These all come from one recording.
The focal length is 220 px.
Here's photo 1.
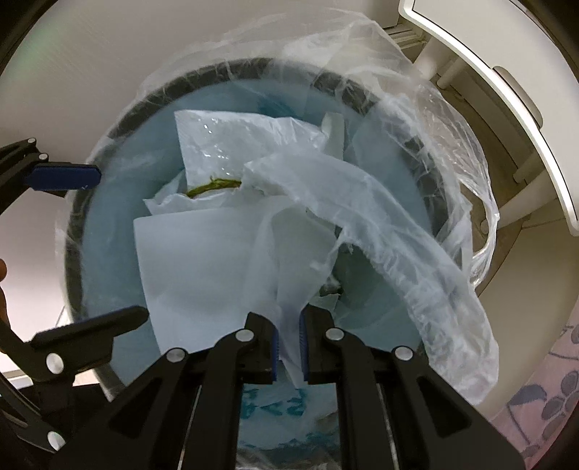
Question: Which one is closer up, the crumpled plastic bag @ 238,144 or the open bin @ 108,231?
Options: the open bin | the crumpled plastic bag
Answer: the crumpled plastic bag

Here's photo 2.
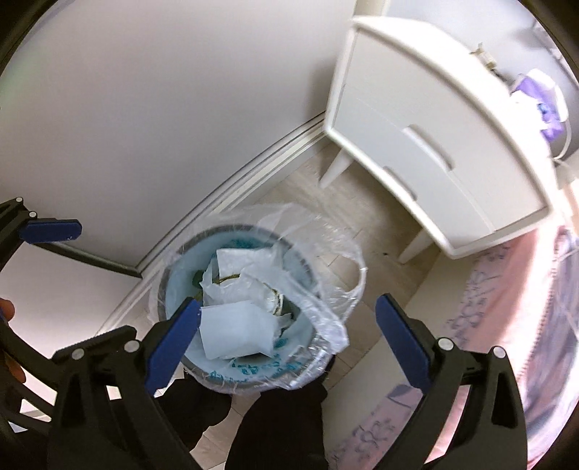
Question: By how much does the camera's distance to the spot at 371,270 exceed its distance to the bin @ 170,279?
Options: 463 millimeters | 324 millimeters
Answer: 324 millimeters

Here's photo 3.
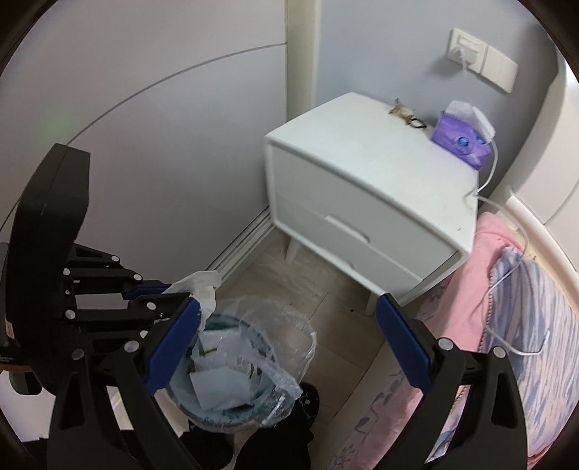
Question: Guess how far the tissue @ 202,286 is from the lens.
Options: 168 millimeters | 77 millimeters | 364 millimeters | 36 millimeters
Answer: 168 millimeters

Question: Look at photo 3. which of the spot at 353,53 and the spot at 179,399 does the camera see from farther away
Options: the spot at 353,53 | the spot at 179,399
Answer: the spot at 353,53

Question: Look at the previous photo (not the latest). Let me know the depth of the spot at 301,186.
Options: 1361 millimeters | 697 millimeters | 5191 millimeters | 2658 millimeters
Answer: 697 millimeters

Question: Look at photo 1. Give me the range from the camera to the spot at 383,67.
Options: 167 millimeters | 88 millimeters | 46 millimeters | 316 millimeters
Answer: 88 millimeters

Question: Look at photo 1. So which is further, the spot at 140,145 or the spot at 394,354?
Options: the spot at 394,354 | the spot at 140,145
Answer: the spot at 140,145

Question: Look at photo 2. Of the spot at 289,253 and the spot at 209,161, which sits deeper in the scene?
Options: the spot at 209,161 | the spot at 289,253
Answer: the spot at 209,161

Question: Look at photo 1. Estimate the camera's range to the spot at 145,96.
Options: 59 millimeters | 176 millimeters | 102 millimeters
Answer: 102 millimeters

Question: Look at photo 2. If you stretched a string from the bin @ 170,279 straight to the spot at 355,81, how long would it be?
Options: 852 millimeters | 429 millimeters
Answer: 429 millimeters

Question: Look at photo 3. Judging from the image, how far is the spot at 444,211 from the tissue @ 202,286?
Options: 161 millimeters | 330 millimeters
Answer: 330 millimeters

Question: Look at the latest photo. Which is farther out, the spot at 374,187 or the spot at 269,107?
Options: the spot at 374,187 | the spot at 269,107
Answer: the spot at 269,107

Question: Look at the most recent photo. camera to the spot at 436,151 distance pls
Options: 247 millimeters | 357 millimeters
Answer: 357 millimeters

